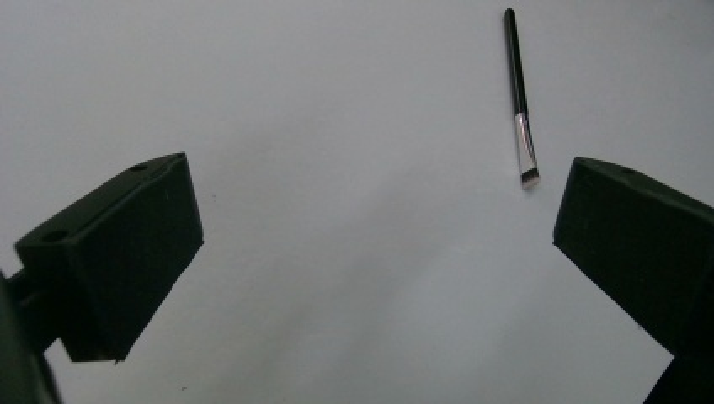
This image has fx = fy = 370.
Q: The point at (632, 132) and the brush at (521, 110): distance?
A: 0.072 metres
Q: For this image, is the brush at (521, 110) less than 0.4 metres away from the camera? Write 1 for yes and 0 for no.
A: 1
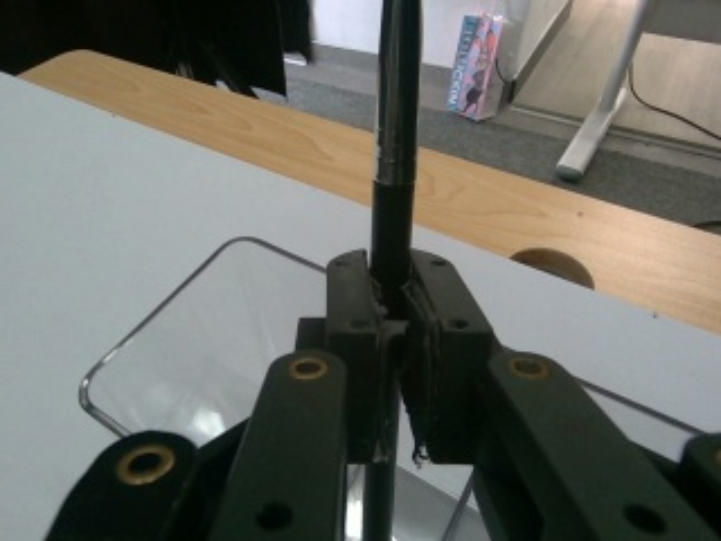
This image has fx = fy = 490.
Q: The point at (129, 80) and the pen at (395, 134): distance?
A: 0.476 metres
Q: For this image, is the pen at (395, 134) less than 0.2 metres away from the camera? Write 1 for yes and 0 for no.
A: 1
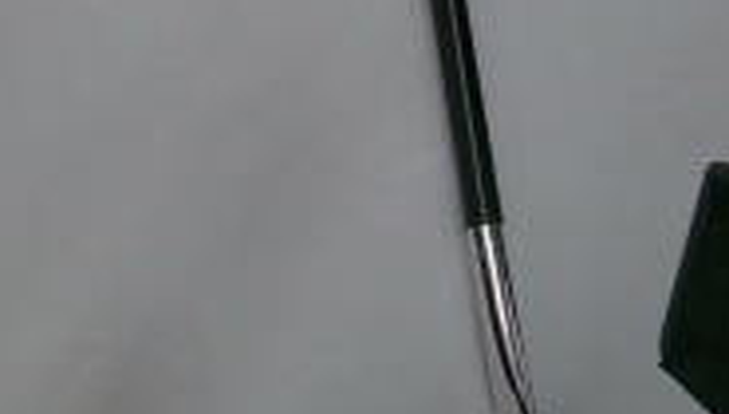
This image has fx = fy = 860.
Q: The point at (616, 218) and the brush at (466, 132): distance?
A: 0.037 metres
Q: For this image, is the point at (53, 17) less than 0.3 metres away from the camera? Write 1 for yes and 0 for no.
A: 1
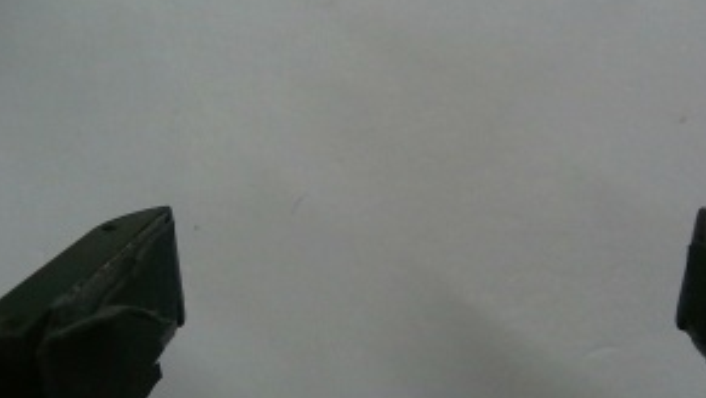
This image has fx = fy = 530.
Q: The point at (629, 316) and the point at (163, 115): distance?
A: 0.159 metres
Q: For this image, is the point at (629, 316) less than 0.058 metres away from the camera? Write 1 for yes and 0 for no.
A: 0
